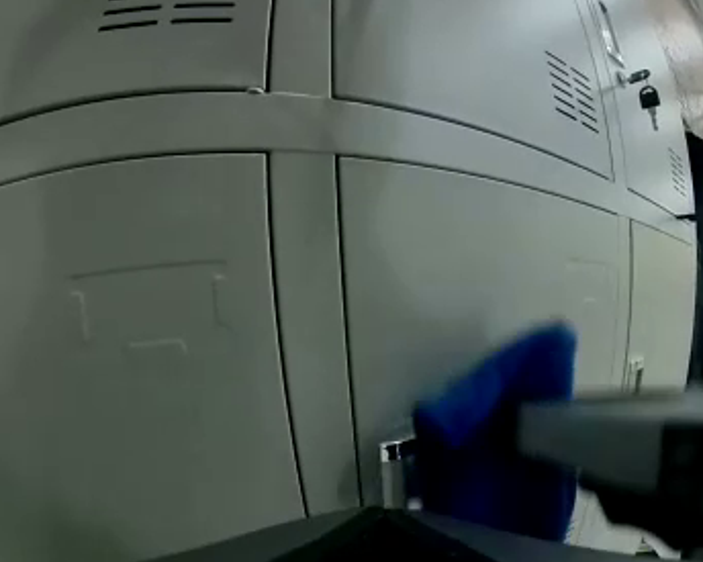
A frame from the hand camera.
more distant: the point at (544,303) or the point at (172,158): point at (544,303)
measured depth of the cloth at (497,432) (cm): 11
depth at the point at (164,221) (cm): 13
